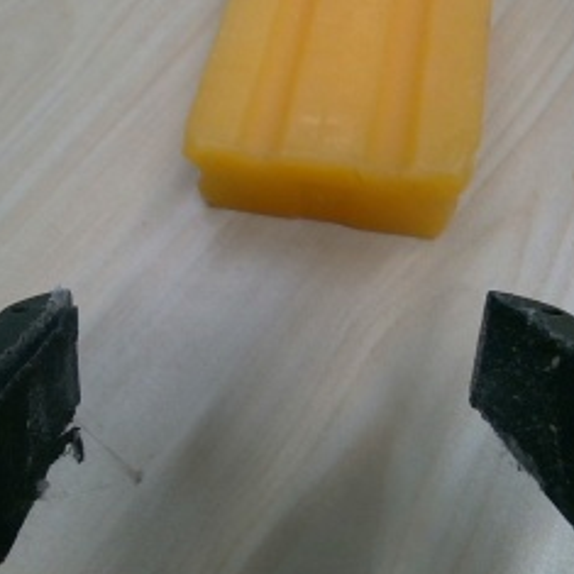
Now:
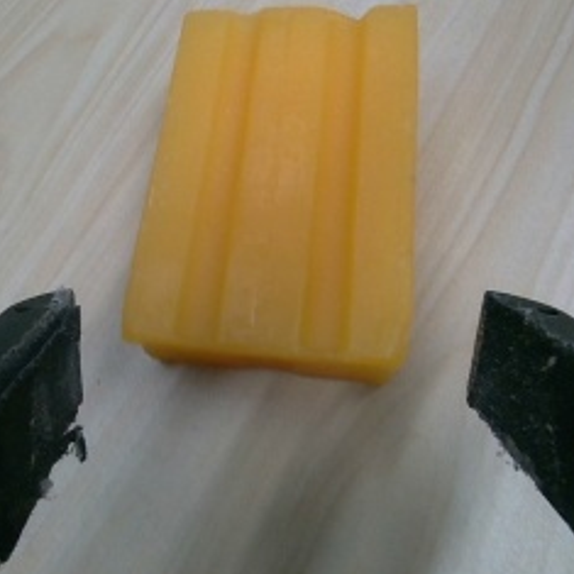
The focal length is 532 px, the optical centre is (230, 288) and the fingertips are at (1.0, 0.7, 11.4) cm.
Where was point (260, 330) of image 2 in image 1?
[324, 143]
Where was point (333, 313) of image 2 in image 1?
[400, 134]
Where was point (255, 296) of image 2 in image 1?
[321, 116]
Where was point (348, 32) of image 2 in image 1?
out of view
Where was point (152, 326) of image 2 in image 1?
[216, 136]
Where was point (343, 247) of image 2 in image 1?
[413, 78]
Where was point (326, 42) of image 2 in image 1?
out of view
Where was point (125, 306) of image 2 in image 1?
[189, 125]
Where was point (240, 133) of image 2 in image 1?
out of view
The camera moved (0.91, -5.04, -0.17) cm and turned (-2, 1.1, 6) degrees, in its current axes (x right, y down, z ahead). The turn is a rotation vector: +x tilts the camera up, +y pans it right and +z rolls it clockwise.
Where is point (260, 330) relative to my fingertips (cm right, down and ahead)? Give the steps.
Match in image 1: (324, 143)
Lens distortion: small
Without the rotation = (324, 143) rotated by (2, -1.1, -6) degrees = (298, 115)
Parallax in y = 115 - 330 = -215 px
Pixels from centre = 115 - 288 = -173 px
Depth = (focal length * move down - pixels from centre * move ahead) / parallax = (532 * (-5.04) - (-173) * (-0.17)) / (-215) = (-2681.28 - 29.41) / (-215) = -2710.69 / (-215) = 12.6 cm
Right of the camera = (x - centre x) * depth / focal length = (260 - 230) * 12.6 / 532 = 0.7 cm
Down from the camera = (y - centre y) * depth / focal length = (330 - 288) * 12.6 / 532 = 1.0 cm
Offset = (right, down, depth) - fingertips = (0.7, 1.0, 12.6) - (1.0, 0.7, 11.4) = (-0.3, 0.3, 1.2) cm
Between the fingers? maybe
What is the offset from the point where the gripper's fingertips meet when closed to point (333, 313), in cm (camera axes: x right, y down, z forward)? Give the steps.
Match in image 1: (400, 134)
Lens distortion: small
Without the rotation = (400, 134) rotated by (2, -1.1, -6) degrees = (373, 98)
Parallax in y = 98 - 313 = -215 px
Pixels from centre = 98 - 288 = -190 px
Depth = (focal length * move down - pixels from centre * move ahead) / parallax = (532 * (-5.04) - (-190) * (-0.17)) / (-215) = (-2681.28 - 32.3) / (-215) = -2713.58 / (-215) = 12.6 cm
Right of the camera = (x - centre x) * depth / focal length = (333 - 230) * 12.6 / 532 = 2.4 cm
Down from the camera = (y - centre y) * depth / focal length = (313 - 288) * 12.6 / 532 = 0.6 cm
Offset = (right, down, depth) - fingertips = (2.4, 0.6, 12.6) - (1.0, 0.7, 11.4) = (1.4, -0.1, 1.2) cm
Between the fingers? maybe
